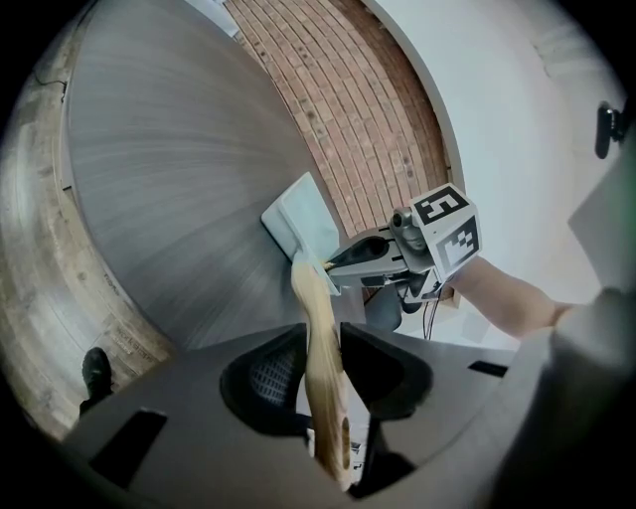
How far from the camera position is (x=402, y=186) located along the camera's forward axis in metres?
0.69

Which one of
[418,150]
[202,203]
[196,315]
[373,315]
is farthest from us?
[373,315]

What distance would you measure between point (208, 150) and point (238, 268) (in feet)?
0.38

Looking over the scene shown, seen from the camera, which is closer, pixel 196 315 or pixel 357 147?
pixel 196 315

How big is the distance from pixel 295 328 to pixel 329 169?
759 mm

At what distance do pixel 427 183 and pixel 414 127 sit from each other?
11.62 inches

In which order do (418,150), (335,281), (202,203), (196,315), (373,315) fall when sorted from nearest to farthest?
(196,315) → (202,203) → (335,281) → (418,150) → (373,315)

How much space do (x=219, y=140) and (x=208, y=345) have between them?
0.19m

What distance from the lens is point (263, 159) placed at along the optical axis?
0.20 metres

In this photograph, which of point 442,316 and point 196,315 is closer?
point 196,315

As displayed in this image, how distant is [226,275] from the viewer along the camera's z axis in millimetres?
99

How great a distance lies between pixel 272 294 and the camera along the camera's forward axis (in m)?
0.14

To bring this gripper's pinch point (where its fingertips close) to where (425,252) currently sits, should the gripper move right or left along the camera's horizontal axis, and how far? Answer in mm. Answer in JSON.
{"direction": "right", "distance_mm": 110}

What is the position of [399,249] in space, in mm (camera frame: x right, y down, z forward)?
(97, -4, 170)

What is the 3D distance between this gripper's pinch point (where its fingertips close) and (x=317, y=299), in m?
0.02

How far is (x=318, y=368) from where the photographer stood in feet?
0.27

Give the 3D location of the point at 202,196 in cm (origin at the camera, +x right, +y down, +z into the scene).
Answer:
(-9.0, -4.3, 9.3)

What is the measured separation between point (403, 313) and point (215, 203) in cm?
135.5

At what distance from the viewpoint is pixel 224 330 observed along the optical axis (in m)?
0.08

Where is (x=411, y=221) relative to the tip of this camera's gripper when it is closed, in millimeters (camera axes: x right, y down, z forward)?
(105, -92, 58)

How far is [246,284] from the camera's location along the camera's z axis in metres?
0.12

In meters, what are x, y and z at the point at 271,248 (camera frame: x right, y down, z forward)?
(-0.055, -0.005, 0.165)

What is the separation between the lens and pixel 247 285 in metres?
0.12

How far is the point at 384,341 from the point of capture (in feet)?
0.22

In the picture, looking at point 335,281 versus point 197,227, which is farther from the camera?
point 335,281

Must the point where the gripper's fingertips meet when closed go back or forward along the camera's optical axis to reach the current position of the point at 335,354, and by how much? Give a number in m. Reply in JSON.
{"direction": "back", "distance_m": 0.021}

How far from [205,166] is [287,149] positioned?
30.4 cm
